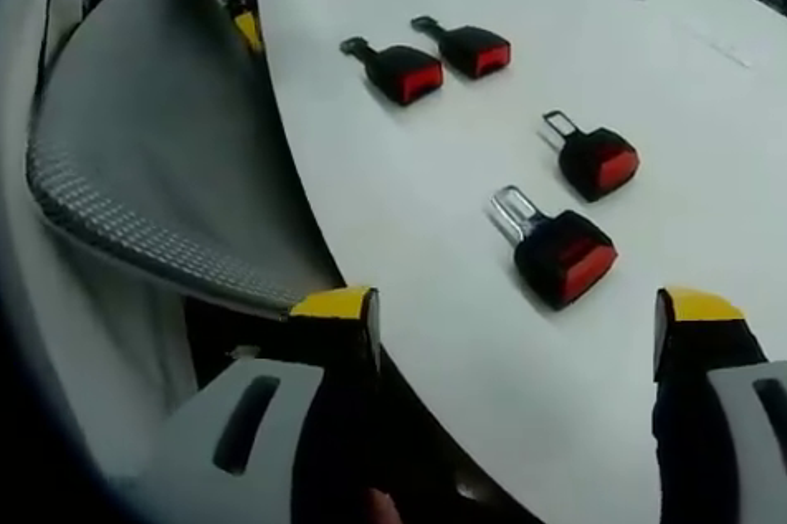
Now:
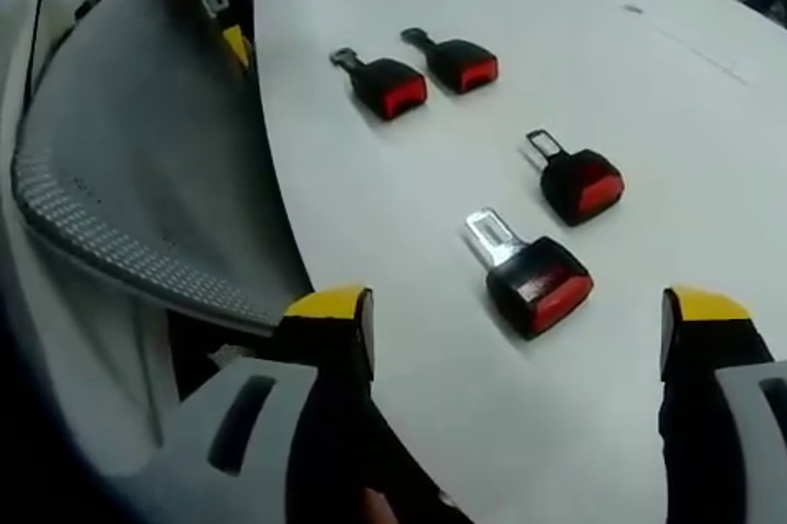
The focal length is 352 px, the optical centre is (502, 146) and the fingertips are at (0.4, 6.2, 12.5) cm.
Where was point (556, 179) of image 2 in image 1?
[573, 157]
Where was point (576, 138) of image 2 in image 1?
[588, 118]
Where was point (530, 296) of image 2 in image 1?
[558, 267]
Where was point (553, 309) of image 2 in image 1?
[580, 279]
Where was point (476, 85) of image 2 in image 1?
[490, 70]
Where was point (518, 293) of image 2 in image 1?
[546, 265]
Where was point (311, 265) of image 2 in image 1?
[335, 246]
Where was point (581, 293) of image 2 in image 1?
[606, 263]
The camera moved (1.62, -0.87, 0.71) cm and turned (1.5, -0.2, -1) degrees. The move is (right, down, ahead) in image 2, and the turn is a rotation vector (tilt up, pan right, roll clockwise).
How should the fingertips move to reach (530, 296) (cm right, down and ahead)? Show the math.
Same point in image 1: (558, 267)
Lens distortion: small
Corrected for the turn = (558, 267) rotated by (-1.5, 0.2, 1) degrees = (558, 278)
Disparity in x = 558 − 530 = 28 px
Pixels from centre = 558 − 502 = 56 px
Depth = (focal length × move right − pixels from centre × move ahead) ÷ disparity = (352 × 1.62 − 56 × 0.71) ÷ 28 = (570.24 − 39.76) ÷ 28 = 530.48 ÷ 28 = 18.9 cm
Right of the camera ≈ 1.6 cm
Down from the camera ≈ 8.7 cm
Offset = (right, down, depth) − fingertips = (1.6, 8.7, 18.9) − (0.4, 6.2, 12.5) = (1.2, 2.5, 6.4) cm
Between the fingers? no
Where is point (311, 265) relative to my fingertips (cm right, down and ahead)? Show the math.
Same point in image 1: (335, 246)
Lens distortion: too large to triangulate
Depth by eye ≈ 20.0 cm
Right of the camera ≈ -12.7 cm
Down from the camera ≈ 8.0 cm
Offset = (right, down, depth) − fingertips = (-12.7, 8.0, 20.0) − (0.4, 6.2, 12.5) = (-13.1, 1.8, 7.5) cm
Between the fingers? no
